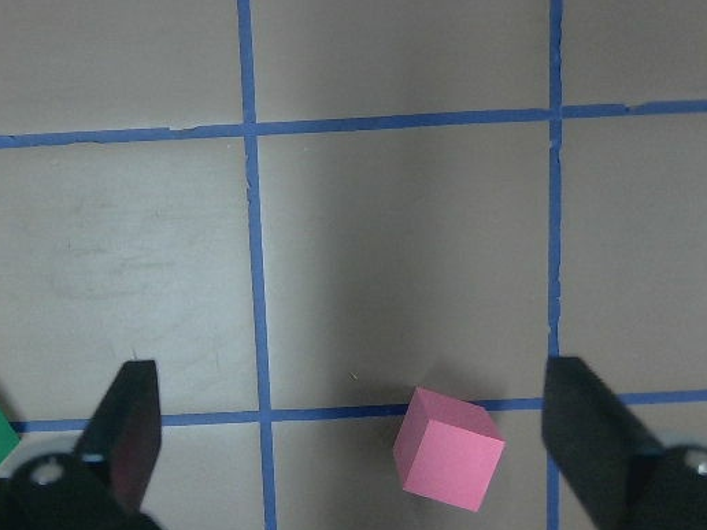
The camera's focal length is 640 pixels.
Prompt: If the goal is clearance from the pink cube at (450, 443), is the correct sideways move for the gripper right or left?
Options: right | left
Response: left

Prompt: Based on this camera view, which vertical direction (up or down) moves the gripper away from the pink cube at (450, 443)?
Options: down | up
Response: up

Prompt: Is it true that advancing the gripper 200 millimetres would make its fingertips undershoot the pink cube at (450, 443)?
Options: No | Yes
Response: Yes

